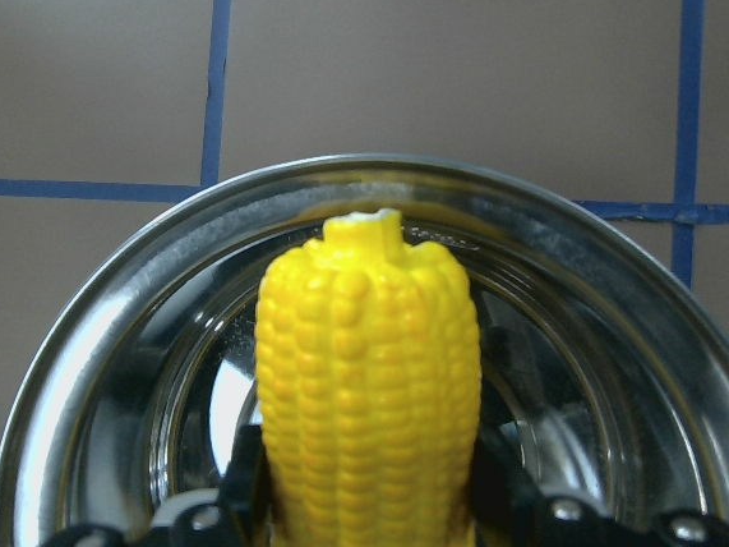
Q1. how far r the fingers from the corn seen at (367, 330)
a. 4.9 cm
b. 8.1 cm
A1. a

